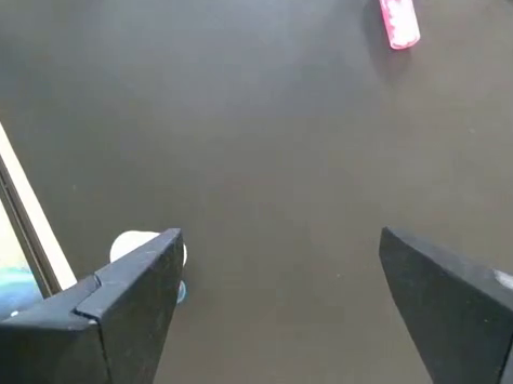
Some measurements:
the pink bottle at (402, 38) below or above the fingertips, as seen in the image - Above.
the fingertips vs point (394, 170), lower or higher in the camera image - Lower.
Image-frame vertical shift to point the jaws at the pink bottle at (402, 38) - Up.
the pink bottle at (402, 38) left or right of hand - Right.
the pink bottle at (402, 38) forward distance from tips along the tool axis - 20.4 cm.
